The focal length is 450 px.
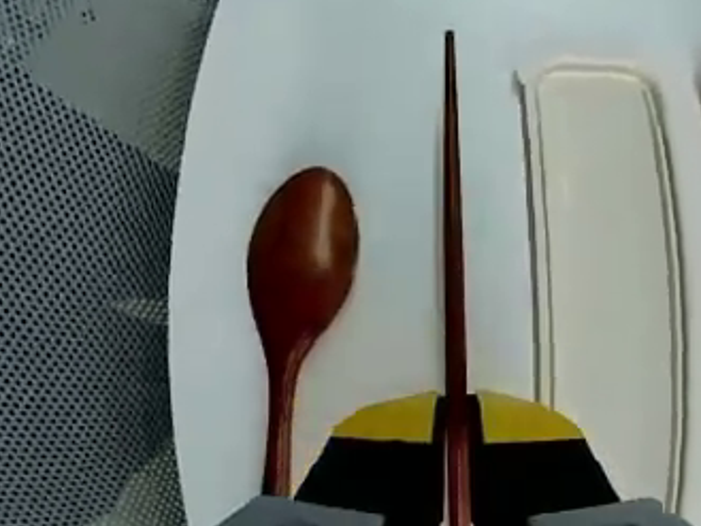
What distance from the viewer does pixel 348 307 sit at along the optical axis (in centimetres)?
16.0

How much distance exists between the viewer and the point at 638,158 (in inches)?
5.47

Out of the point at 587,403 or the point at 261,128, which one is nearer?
the point at 587,403

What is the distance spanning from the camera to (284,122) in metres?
0.175

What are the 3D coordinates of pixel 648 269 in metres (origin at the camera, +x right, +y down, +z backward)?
(0.104, 0.005, -0.134)

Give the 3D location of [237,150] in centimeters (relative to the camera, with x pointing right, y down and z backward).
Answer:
(-4.8, -4.5, -17.8)

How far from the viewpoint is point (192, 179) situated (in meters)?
0.182

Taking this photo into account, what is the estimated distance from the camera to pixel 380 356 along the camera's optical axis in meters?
0.155

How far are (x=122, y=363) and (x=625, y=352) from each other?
0.673ft

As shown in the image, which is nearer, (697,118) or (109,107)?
(697,118)

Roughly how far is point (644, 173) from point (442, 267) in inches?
3.31

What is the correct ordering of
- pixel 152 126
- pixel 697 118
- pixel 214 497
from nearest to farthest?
pixel 697 118 → pixel 214 497 → pixel 152 126

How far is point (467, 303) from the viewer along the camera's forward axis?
5.90 inches

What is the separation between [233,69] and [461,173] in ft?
0.368

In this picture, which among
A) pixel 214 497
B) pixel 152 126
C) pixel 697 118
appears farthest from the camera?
pixel 152 126

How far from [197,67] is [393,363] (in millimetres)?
174

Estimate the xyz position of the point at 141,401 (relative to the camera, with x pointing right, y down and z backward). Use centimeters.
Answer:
(-10.1, 6.7, -19.0)

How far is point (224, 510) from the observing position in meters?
0.163

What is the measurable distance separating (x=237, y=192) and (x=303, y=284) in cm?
5.1

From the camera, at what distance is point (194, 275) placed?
17.6cm

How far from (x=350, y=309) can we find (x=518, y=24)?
0.434 ft

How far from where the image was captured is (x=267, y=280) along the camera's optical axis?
0.156m

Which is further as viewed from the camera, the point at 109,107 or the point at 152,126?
the point at 152,126
